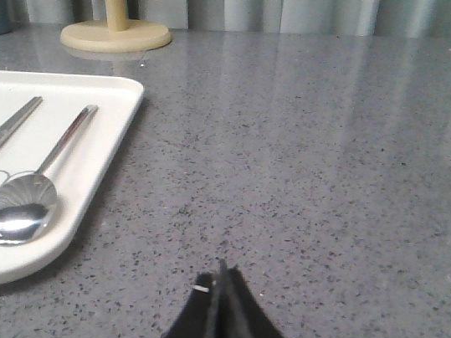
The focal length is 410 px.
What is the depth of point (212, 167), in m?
0.288
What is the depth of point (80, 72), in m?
0.453
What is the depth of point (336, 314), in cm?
18.4
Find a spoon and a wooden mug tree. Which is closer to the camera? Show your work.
Spoon: at (19, 211), depth ≈ 22.2 cm
Wooden mug tree: at (118, 33), depth ≈ 55.8 cm
Depths: 22.2 < 55.8
Closer: spoon
